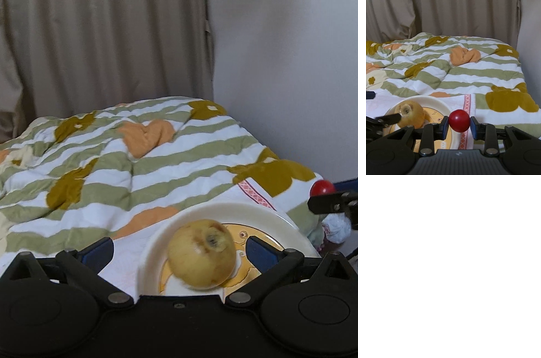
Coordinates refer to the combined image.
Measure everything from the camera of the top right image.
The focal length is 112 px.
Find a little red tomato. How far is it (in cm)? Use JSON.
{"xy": [459, 122], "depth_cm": 13.3}
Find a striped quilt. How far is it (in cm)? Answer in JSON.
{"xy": [457, 78], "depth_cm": 65.8}
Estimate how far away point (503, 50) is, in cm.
81.1
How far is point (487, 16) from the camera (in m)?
0.968
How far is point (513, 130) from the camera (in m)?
0.082
